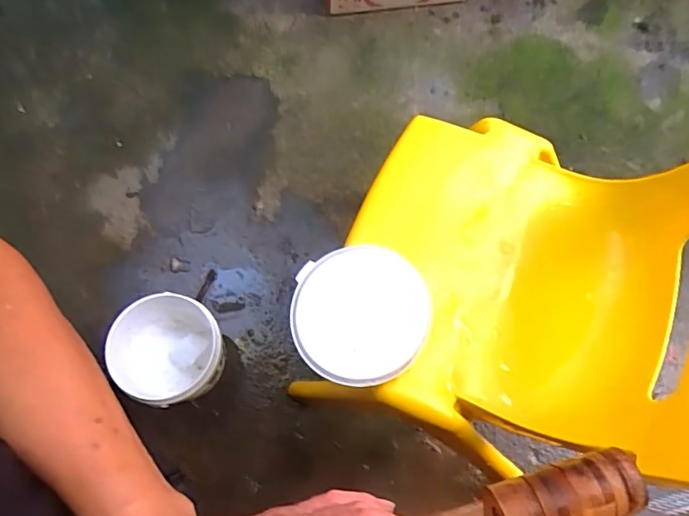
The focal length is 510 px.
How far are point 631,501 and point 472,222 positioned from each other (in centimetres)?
28.5

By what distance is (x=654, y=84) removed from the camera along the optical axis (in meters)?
0.87

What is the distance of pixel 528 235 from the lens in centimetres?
50.0

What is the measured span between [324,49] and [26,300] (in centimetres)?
69.2

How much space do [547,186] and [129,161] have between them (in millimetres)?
610

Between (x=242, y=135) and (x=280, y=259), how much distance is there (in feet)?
0.70

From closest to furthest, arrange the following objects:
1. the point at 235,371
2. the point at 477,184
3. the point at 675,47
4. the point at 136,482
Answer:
the point at 136,482
the point at 477,184
the point at 235,371
the point at 675,47

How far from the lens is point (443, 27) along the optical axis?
0.89m

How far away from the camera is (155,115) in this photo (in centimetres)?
79.8

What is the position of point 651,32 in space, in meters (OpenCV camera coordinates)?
(0.548, -0.404, 0.912)

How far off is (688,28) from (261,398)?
96.1 centimetres

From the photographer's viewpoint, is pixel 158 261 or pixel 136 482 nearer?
pixel 136 482

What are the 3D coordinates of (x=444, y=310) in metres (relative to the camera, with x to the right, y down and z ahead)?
(0.095, 0.050, 0.485)

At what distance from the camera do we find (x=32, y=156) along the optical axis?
2.604 feet

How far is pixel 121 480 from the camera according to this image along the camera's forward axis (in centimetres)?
29.9

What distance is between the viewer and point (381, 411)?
695mm

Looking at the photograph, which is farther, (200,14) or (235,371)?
(200,14)

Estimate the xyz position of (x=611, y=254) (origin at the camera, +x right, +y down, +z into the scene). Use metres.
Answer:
(0.248, -0.003, 0.475)

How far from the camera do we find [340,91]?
84.3 cm

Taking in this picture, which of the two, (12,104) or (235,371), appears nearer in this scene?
(235,371)

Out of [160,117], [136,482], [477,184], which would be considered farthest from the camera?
[160,117]

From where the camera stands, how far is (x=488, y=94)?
86.1 centimetres

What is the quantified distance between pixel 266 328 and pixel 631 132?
0.68 metres
